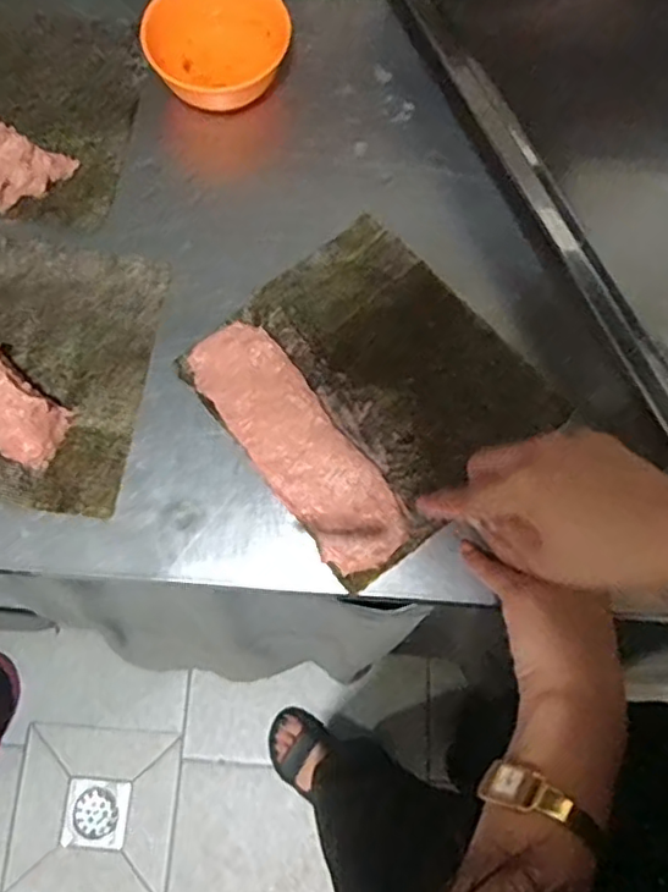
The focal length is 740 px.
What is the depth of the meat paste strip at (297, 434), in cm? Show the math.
Edge pixels: (215, 332), (387, 564)
Real size ≈ 18.7 cm
Size in the image = sqrt((387 - 215)^2 + (564 - 332)^2) = 289 px
Depth = focal length * real size / size in the image = 740 * 18.7 / 289 = 47.9 cm
